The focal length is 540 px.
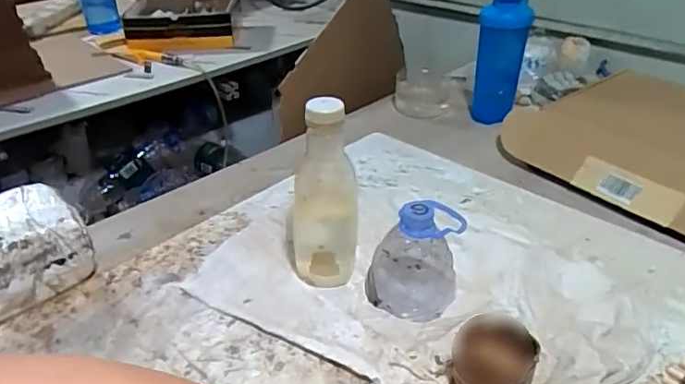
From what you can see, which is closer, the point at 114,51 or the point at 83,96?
the point at 83,96

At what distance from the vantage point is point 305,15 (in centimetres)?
170.6

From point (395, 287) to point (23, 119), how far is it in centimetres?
101.7

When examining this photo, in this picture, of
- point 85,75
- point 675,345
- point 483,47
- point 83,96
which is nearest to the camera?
point 675,345

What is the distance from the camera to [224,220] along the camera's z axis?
775 mm

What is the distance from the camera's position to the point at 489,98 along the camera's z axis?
0.99 m

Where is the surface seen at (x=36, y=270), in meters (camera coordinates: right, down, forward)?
(-0.360, 0.093, 0.606)

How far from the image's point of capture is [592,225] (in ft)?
2.51

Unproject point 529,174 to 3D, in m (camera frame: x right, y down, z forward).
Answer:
(0.292, -0.026, 0.867)

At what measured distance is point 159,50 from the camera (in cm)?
154.2

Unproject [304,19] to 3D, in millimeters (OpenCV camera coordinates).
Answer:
(-123, -547, 1719)

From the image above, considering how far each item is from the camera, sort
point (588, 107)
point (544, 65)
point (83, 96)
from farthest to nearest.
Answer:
point (83, 96) → point (544, 65) → point (588, 107)

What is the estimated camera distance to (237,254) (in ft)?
2.31

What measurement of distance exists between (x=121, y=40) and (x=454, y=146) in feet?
3.92

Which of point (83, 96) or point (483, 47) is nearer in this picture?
point (483, 47)

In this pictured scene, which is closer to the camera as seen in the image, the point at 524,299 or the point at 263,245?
the point at 524,299

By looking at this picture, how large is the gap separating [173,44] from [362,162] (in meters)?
0.91

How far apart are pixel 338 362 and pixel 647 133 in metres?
0.57

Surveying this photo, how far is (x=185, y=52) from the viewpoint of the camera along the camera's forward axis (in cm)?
152.2

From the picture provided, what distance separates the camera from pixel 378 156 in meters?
0.91

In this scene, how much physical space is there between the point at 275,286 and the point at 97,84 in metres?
1.04

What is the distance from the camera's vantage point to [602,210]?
792mm

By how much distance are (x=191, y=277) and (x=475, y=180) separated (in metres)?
0.46
